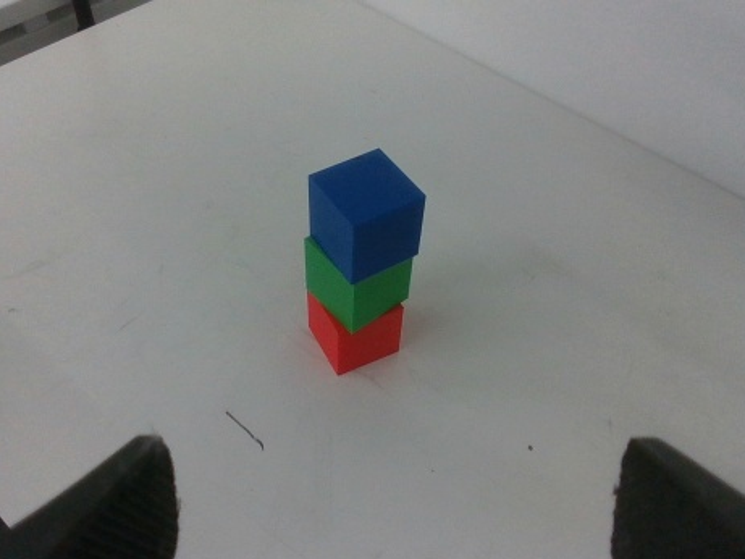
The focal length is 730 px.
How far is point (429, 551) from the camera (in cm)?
43.9
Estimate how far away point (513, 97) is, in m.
0.738
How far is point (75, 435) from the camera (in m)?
0.477
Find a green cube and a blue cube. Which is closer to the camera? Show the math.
Green cube: at (357, 301), depth ≈ 44.5 cm
Blue cube: at (366, 199), depth ≈ 40.1 cm
Comparison: 40.1 < 44.5
Closer to the camera: blue cube
